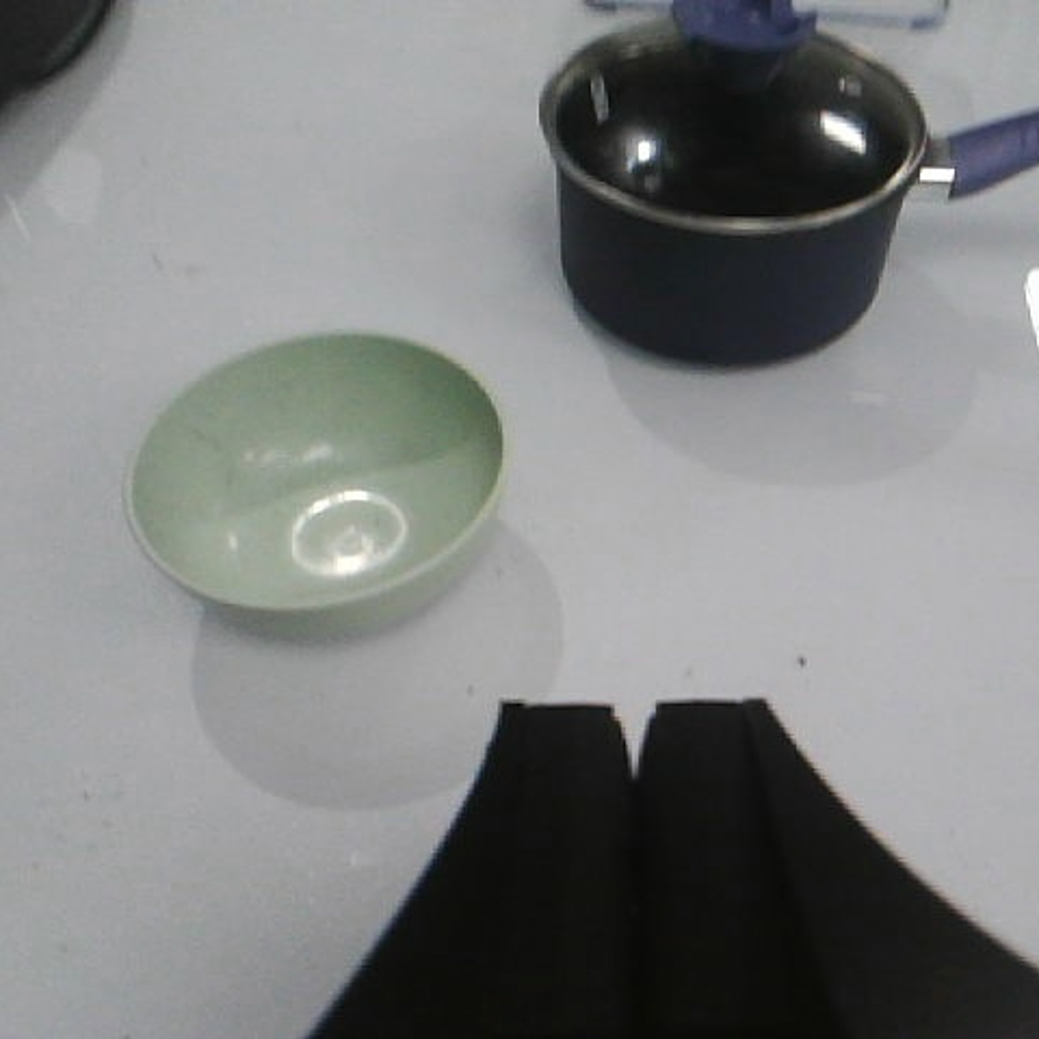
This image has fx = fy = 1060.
For my lab report, what is the width of the green bowl (cm)? No need to be exact. -> About 13 cm.
